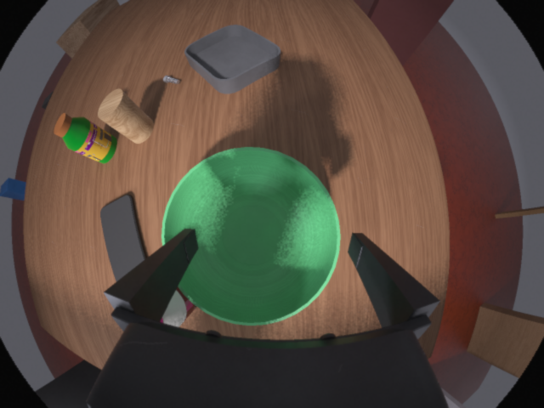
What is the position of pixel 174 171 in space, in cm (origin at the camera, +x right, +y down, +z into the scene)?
(-12.6, -4.3, 22.0)

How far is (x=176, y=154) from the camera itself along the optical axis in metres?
0.22

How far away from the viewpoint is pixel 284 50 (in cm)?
24.9

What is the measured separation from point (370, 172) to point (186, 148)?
0.25 meters

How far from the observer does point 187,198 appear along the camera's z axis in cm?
17.8

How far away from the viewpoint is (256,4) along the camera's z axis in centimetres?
27.3

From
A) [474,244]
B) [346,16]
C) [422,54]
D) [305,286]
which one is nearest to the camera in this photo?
[305,286]

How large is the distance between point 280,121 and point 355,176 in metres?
0.12

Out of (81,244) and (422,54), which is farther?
(422,54)

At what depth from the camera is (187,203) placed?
0.591 ft

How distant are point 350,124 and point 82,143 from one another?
377 mm

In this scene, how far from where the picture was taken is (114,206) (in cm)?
20.4

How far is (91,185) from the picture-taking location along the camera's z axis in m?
0.21

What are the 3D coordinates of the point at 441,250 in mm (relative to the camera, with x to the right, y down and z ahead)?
(283, 77, 217)

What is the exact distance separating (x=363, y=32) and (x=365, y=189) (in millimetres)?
391

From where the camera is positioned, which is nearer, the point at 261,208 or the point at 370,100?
the point at 261,208

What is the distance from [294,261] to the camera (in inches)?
7.82
